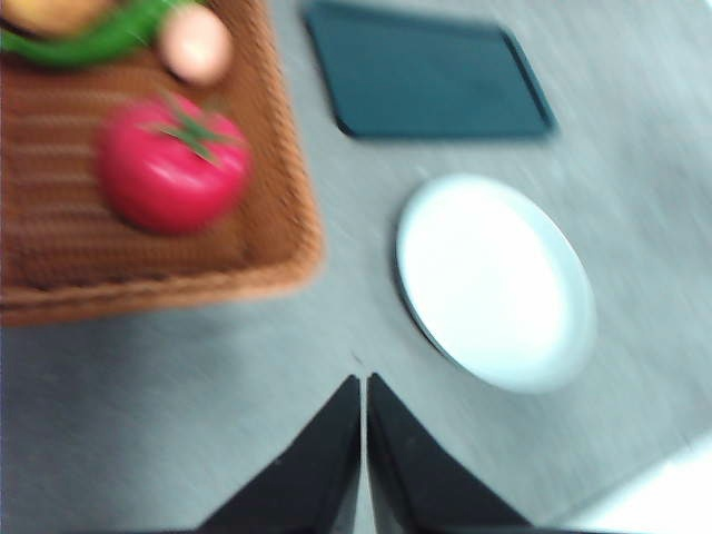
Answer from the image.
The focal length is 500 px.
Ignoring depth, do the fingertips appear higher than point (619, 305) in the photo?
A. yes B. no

B. no

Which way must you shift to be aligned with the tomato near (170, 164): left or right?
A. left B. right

A. left

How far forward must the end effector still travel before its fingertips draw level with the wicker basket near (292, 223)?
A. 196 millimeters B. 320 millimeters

A. 196 millimeters

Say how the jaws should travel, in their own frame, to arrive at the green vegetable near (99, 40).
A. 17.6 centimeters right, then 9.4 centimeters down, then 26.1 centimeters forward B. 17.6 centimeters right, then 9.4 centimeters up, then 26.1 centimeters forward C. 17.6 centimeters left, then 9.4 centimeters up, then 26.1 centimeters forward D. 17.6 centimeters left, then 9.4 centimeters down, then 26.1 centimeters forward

C. 17.6 centimeters left, then 9.4 centimeters up, then 26.1 centimeters forward

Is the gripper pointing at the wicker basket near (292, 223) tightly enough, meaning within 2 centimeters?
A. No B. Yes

A. No

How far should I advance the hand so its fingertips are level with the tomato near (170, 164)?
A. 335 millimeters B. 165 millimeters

B. 165 millimeters

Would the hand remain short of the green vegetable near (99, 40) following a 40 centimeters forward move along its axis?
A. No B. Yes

A. No

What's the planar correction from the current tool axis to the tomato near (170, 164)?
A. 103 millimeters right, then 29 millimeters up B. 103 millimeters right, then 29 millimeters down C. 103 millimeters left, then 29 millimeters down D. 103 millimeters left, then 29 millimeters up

D. 103 millimeters left, then 29 millimeters up

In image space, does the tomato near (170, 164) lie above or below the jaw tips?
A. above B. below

A. above

